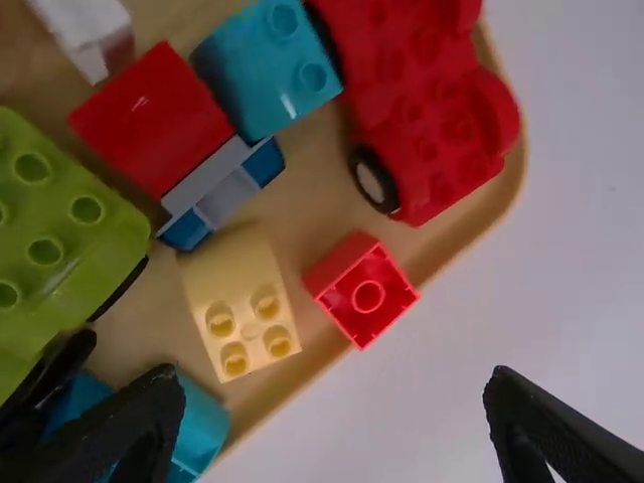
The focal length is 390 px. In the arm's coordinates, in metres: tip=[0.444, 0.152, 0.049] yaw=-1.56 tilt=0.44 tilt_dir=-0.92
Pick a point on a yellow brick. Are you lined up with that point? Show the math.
Yellow brick: at (242, 301)
Spot straight below the gripper: (283, 316)
Offset right in the image: about -0.014 m
Offset up in the image: about 0.007 m
Image right, in the arm's axes = (cos(yaw), sin(yaw)) = (cos(-1.56), sin(-1.56)) = (0.011, -1.000)
Image up, in the arm's axes = (-sin(yaw), cos(yaw)) = (1.000, 0.011)
Move = offset right * image right + offset up * image up = -0.014 * (0.011, -1.000) + 0.007 * (1.000, 0.011) = (0.007, 0.014) m
New position = tip + move = (0.444, 0.152) + (0.007, 0.014) = (0.451, 0.166) m
Distance to move = sqrt(0.007^2 + 0.014^2) = 0.016 m
Lined up (within 0.02 m)? 0.016 < 0.02, so yes
